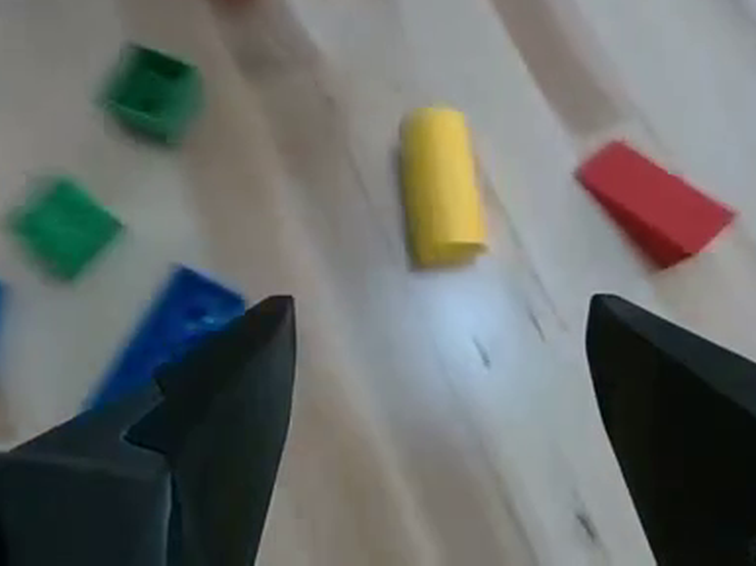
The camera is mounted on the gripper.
can u tell if the green block at pixel (x=63, y=226) is left or right of gripper
(1) right
(2) left
2
How far forward until the jaws are level with the green block at pixel (x=63, y=226)?
(1) 41 cm
(2) 24 cm
(3) 68 cm
(4) 14 cm
4
to reach the red block at pixel (x=668, y=216) do the jaws go right?
(1) No
(2) Yes
2
With 7 cm more along my pointing direction, would I still be short of the red block at pixel (x=668, y=216)?
(1) Yes
(2) No
1
